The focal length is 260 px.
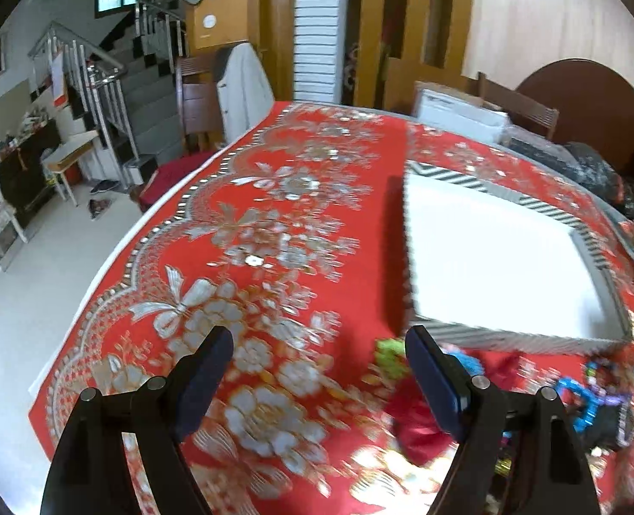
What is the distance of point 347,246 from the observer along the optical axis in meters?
0.249

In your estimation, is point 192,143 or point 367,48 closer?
point 367,48

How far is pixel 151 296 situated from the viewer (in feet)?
0.665

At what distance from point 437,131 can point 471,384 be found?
0.556m

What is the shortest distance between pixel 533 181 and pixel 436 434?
548 mm

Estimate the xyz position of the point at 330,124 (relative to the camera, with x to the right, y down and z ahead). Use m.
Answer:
(0.026, -0.265, 0.477)

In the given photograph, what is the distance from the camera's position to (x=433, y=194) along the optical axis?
313mm

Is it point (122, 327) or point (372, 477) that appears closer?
point (372, 477)

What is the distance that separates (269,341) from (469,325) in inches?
5.51

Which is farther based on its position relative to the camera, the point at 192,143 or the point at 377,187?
the point at 192,143

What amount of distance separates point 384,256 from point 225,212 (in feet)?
0.583

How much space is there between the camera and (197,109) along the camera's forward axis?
3.187 ft

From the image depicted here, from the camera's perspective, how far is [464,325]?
0.150 meters

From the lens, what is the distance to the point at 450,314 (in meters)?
0.197

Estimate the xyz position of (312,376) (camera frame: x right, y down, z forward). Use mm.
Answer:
(-3, 81, 166)

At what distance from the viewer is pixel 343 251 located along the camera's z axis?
24.5 cm

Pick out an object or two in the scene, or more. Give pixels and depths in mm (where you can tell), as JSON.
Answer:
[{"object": "white tray", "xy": [512, 337], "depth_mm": 148}, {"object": "jumbled jewelry", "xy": [585, 399]}, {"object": "red tablecloth", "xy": [277, 177], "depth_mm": 332}]

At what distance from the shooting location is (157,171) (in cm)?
98.2
